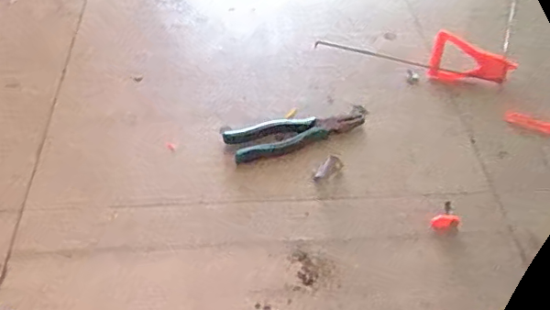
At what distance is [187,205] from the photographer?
68.9 cm

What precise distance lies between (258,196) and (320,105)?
0.609ft

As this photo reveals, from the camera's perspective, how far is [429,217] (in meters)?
0.657

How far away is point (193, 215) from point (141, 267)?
93mm

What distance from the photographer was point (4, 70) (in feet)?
2.875

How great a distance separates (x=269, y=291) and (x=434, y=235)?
20.4cm

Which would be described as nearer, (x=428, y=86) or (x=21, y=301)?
(x=21, y=301)

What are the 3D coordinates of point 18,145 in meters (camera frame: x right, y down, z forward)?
(-0.345, -0.013, 0.751)

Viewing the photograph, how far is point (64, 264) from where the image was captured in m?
0.608

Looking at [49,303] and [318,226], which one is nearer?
[49,303]

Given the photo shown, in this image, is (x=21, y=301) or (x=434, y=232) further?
(x=434, y=232)

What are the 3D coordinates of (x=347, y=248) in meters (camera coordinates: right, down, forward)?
(0.083, 0.106, 0.633)

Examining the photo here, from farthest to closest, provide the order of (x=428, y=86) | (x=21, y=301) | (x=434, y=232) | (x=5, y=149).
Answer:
(x=428, y=86) > (x=5, y=149) > (x=434, y=232) > (x=21, y=301)

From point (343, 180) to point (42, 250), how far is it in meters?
0.361

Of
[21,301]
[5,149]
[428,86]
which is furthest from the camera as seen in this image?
[428,86]

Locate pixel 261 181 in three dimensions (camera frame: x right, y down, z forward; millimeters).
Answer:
(-17, 33, 707)

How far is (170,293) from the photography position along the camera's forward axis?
59.6 cm

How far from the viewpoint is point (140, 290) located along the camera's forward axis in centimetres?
59.7

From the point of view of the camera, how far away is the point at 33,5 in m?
1.023

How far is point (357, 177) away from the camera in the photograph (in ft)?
2.311

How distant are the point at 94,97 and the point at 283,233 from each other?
1.274 ft

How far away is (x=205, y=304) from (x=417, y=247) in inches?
9.69

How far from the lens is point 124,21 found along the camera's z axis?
1023 mm
